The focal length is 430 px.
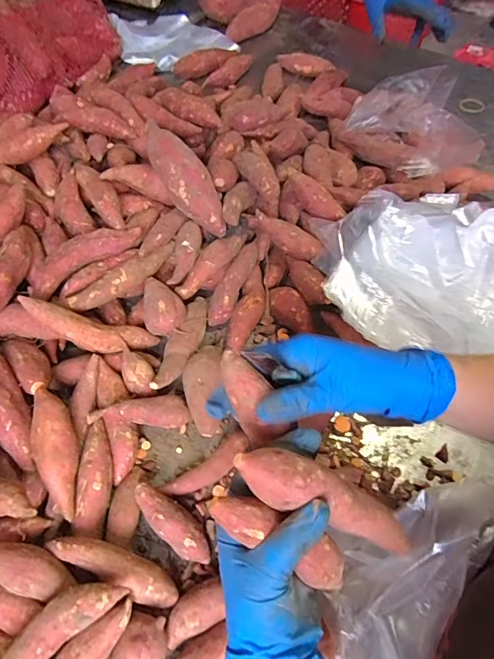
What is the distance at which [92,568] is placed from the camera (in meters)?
0.393

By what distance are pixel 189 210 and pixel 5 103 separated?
0.422 meters

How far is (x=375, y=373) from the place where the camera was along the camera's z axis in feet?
1.028

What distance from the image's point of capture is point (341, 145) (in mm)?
735

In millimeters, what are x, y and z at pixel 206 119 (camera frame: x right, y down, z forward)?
(-67, -331, 693)

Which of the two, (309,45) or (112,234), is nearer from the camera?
(112,234)

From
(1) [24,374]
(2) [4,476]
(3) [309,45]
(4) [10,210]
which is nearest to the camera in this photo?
(2) [4,476]

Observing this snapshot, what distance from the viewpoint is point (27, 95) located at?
2.418 feet

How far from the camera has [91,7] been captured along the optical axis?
83.6 cm

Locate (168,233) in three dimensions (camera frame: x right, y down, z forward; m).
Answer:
(-0.108, -0.129, 0.581)

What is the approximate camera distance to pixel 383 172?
70.6 centimetres

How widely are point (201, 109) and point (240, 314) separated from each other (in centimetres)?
35.1

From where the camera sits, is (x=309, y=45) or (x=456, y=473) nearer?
(x=456, y=473)

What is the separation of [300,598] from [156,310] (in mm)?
359

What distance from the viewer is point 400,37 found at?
91.1 centimetres

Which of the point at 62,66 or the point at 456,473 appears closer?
the point at 456,473

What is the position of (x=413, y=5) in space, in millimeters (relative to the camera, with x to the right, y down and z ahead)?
(261, -508, 715)

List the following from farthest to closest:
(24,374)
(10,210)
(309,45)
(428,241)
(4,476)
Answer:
(309,45)
(428,241)
(10,210)
(24,374)
(4,476)

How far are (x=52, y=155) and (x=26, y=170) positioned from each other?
45 millimetres

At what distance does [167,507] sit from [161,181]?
1.406ft

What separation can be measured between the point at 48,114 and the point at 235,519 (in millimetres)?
732

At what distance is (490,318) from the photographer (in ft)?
1.926

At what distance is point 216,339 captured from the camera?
0.587 metres
